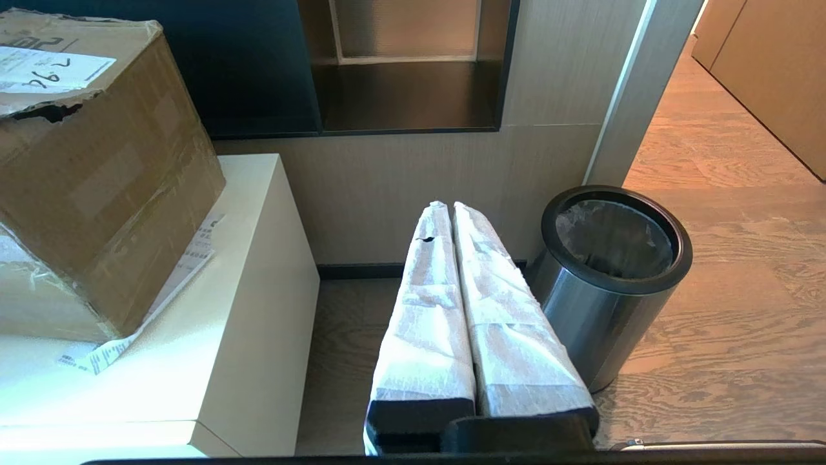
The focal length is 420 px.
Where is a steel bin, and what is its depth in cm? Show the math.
Location: (600, 323)
Endpoints: (543, 242), (654, 318)
Apparent span = √((654 − 543)² + (318 − 242)²) = 135 px
Actual span ≈ 19.3 cm
Distance = focal length × actual span / apparent span = 420 × 19.3 / 135 = 60.0 cm
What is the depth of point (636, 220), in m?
0.663
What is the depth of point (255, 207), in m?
0.508
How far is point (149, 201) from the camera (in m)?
0.381
